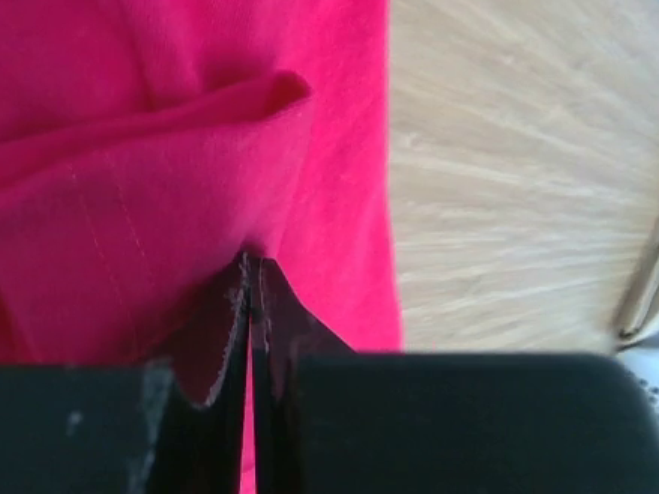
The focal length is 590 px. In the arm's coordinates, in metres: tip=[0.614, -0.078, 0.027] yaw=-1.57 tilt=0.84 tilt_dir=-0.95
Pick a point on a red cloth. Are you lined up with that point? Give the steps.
Red cloth: at (111, 83)
Spot straight below the gripper: (234, 249)
Gap right in the image: about -0.036 m
Gap up in the image: about 0.052 m
Image right, in the arm's axes = (cos(yaw), sin(yaw)) = (cos(-1.57), sin(-1.57)) = (0.001, -1.000)
Image up, in the arm's axes = (-sin(yaw), cos(yaw)) = (1.000, 0.001)
Move = gap right * image right + gap up * image up = -0.036 * (0.001, -1.000) + 0.052 * (1.000, 0.001) = (0.052, 0.036) m
Target = tip + move = (0.614, -0.078) + (0.052, 0.036) = (0.666, -0.042) m
Distance to move = sqrt(0.052^2 + 0.036^2) = 0.063 m
Lined up (within 0.02 m)? 0.063 >= 0.02, so no
